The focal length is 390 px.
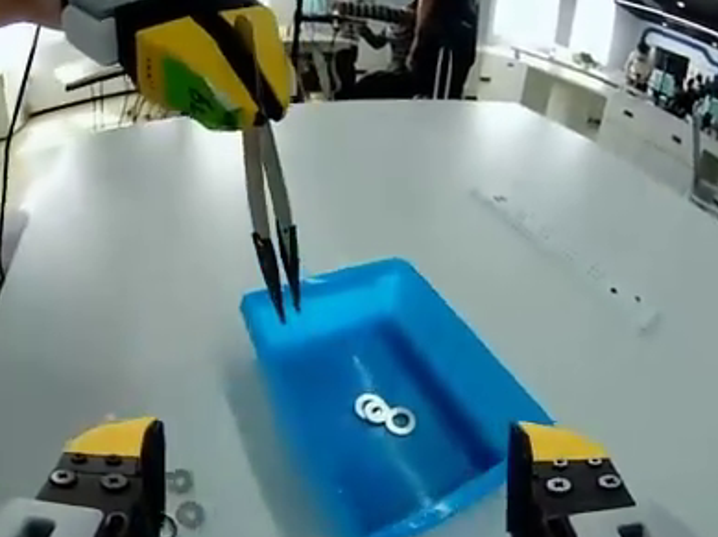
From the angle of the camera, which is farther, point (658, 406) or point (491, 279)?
point (491, 279)

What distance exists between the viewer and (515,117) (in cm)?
90.3

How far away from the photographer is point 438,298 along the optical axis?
0.25 metres

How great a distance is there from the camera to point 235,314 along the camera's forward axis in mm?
291

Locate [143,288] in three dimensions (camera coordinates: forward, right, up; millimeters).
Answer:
(298, -185, -19)

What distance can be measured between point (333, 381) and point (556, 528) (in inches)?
7.28

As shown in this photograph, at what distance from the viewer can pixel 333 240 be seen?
38.2cm

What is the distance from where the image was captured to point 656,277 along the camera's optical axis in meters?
0.39

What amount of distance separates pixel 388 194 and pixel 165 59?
1.277ft

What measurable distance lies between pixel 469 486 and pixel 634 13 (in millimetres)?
7132

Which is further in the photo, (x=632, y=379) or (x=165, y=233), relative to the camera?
(x=165, y=233)

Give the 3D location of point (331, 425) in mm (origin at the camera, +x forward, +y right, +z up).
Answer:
(224, -16, -96)

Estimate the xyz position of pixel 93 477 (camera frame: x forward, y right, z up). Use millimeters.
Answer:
(92, -85, -70)

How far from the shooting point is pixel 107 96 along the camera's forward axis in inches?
125.45

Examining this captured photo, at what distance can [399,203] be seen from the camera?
0.46 metres

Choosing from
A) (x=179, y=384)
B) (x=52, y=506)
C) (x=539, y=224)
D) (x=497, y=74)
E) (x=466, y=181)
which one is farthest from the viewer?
(x=497, y=74)

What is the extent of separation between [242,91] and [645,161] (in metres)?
2.57

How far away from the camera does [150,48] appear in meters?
0.09

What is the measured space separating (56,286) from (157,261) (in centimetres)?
10.7

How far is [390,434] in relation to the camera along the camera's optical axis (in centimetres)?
22.3

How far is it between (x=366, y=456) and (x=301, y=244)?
0.22 meters

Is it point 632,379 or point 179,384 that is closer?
point 179,384

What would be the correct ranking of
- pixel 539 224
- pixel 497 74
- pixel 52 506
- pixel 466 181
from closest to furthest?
1. pixel 52 506
2. pixel 539 224
3. pixel 466 181
4. pixel 497 74
